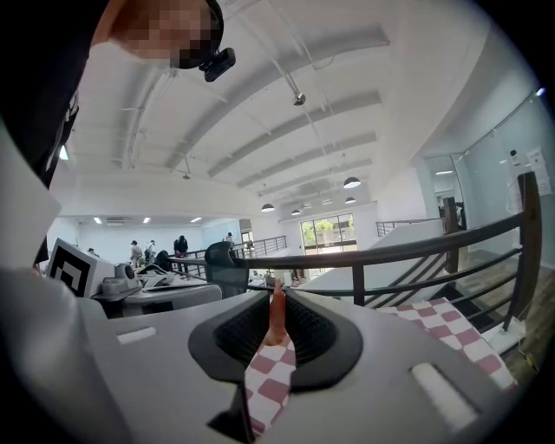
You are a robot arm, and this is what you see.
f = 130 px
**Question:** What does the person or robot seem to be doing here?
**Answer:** It seems to be handling a piece of checkered cloth.

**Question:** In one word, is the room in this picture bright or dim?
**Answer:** Bright

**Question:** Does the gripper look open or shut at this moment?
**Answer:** It looks closed

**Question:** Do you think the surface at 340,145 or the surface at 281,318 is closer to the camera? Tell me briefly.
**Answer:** The surface at 281,318 is closest.

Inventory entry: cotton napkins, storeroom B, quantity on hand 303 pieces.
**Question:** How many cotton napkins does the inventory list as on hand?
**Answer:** The inventory lists 303 pieces of cotton napkins on hand.

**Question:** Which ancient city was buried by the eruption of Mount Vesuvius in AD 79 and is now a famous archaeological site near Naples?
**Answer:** Pompeii was buried by the eruption of Mount Vesuvius in AD 79.

